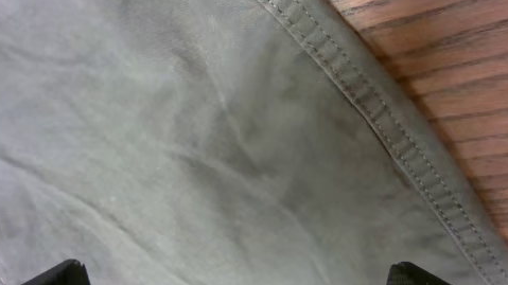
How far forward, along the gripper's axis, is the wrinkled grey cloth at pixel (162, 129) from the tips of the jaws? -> Around 0.092 metres to go.
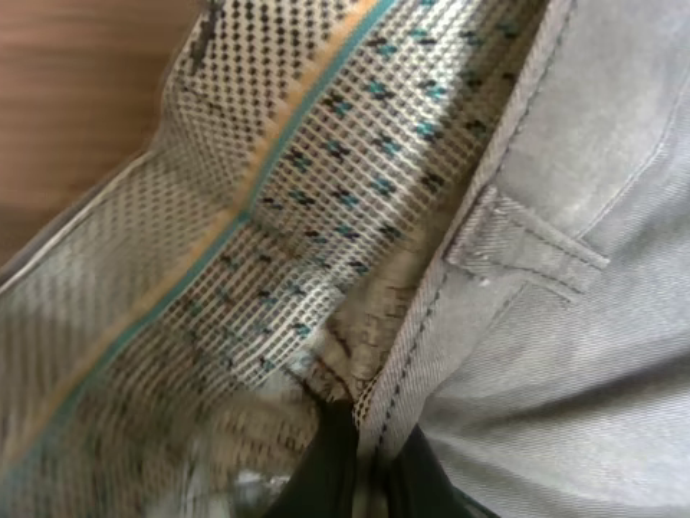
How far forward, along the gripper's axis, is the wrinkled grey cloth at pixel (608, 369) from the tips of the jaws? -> Around 0.028 metres to go.
